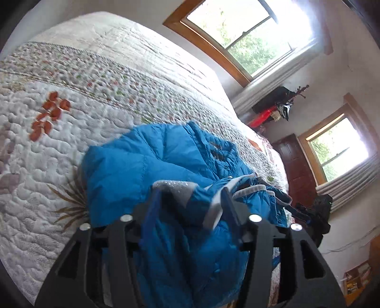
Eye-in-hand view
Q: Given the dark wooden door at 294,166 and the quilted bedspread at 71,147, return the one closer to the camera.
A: quilted bedspread
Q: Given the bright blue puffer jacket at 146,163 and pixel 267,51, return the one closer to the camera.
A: bright blue puffer jacket at 146,163
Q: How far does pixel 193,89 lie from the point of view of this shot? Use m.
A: 0.517
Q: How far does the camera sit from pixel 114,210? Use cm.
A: 11.8
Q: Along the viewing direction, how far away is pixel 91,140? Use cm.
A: 17.9
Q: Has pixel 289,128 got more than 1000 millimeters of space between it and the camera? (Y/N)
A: Y
